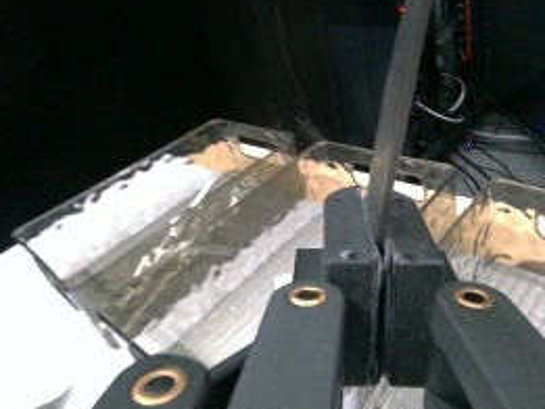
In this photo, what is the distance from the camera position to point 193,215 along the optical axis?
421 mm

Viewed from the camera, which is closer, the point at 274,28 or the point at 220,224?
the point at 220,224

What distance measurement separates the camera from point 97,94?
116.7 cm

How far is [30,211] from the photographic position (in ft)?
3.728

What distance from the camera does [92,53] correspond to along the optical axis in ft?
3.727

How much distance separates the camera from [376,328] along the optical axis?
0.261 ft

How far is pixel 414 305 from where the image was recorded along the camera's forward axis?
75 mm

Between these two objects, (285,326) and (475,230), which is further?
(475,230)

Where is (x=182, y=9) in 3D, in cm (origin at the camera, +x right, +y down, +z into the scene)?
(-24.3, -53.6, 125.5)

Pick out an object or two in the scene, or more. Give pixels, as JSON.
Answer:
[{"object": "knife", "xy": [406, 65]}]

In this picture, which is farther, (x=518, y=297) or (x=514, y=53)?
(x=514, y=53)

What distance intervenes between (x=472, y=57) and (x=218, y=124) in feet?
5.196

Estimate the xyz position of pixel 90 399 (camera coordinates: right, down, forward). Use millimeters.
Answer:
(-141, 153, 375)

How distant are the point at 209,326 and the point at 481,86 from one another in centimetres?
172.2

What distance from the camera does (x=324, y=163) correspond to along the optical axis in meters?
0.470

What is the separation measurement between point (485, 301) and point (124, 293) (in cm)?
36.8

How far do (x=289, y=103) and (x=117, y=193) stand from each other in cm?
111.6

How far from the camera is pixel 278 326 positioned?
0.063 meters
